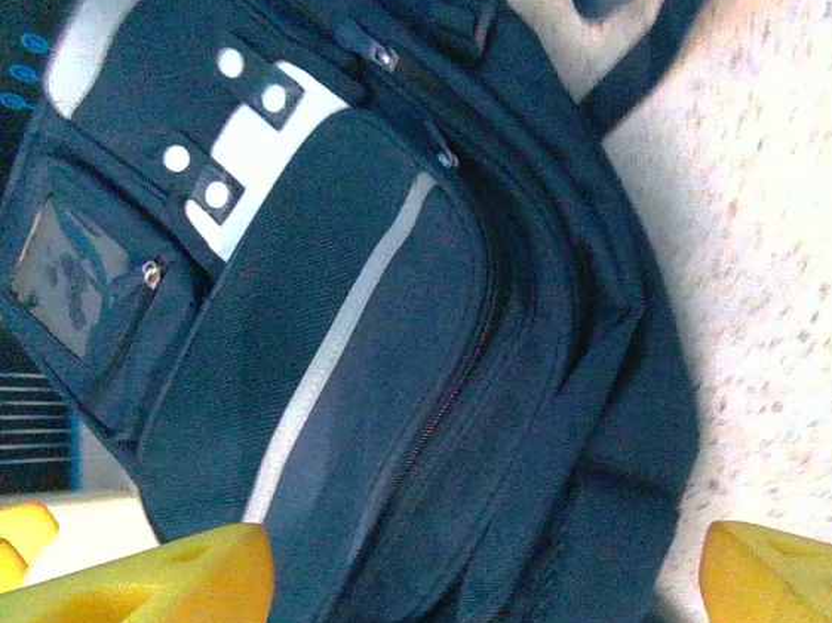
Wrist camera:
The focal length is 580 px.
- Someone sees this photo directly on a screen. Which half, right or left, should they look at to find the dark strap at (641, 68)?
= right
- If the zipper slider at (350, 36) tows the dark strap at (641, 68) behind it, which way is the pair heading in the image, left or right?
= left
